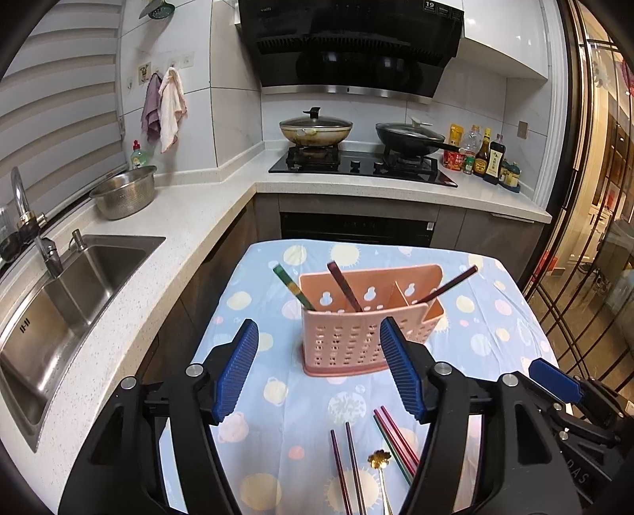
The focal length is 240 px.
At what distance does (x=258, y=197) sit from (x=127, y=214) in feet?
1.56

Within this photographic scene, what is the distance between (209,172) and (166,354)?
2.140 ft

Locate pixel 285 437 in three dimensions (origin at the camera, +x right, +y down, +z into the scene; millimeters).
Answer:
(-40, 225, 241)

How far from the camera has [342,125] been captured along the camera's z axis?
90.6cm

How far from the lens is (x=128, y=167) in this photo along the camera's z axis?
75.8 cm

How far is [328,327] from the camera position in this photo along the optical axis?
24.8 cm

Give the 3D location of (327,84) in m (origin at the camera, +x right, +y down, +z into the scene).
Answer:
(0.047, -0.856, 0.992)

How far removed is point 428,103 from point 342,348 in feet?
4.22

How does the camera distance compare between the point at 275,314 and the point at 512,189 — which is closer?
the point at 275,314

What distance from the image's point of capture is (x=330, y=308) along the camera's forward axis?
31.6cm

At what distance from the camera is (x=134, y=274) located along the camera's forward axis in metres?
0.39

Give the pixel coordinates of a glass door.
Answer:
(594, 237)

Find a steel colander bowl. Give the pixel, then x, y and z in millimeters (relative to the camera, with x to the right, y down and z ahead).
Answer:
(125, 196), at (-606, -192, 575)

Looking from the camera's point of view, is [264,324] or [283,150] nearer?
[264,324]

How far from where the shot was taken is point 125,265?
19.25 inches

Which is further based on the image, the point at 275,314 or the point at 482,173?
the point at 482,173

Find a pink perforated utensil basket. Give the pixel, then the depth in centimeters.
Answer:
[348, 337], 26.1 centimeters

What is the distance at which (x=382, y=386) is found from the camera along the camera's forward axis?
0.993ft

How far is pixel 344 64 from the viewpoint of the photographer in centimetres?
87.2

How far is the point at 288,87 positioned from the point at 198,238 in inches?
38.49

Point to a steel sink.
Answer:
[59,293]
